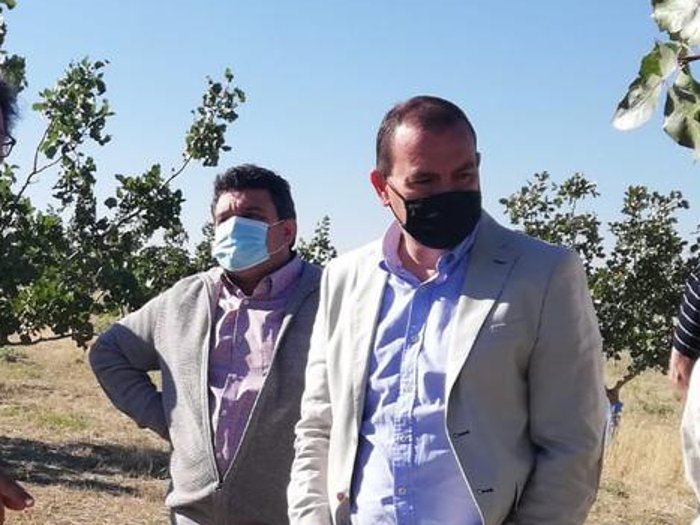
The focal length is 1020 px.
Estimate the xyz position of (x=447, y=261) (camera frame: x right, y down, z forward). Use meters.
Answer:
(0.23, 0.00, 2.57)

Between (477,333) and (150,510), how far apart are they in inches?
279

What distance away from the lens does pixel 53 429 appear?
43.7 feet

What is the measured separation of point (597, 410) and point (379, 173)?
77cm

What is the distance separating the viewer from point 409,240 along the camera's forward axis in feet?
8.69

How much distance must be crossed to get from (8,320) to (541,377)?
18.1 ft

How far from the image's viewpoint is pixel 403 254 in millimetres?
2658

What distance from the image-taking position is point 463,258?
2.57m

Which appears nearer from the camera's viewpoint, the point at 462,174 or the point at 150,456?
the point at 462,174

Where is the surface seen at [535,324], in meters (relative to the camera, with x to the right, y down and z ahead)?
(0.41, 0.14, 2.42)

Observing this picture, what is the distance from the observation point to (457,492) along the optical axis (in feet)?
7.75

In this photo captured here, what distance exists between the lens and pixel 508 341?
2398 millimetres

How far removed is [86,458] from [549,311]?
32.0 feet

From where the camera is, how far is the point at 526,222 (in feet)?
37.9

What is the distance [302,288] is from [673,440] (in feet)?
39.9

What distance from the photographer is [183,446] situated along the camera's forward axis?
325cm

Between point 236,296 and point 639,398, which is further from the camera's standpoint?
point 639,398

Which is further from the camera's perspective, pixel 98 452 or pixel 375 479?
pixel 98 452

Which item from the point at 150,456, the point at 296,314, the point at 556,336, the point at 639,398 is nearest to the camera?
the point at 556,336

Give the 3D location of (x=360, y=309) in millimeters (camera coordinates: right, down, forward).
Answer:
(21, 122, 2651)

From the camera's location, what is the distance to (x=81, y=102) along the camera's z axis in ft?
21.4

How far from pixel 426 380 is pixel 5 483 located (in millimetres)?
1031

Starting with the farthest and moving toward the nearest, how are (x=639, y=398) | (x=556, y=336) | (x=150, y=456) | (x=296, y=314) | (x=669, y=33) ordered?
(x=639, y=398) → (x=150, y=456) → (x=296, y=314) → (x=556, y=336) → (x=669, y=33)
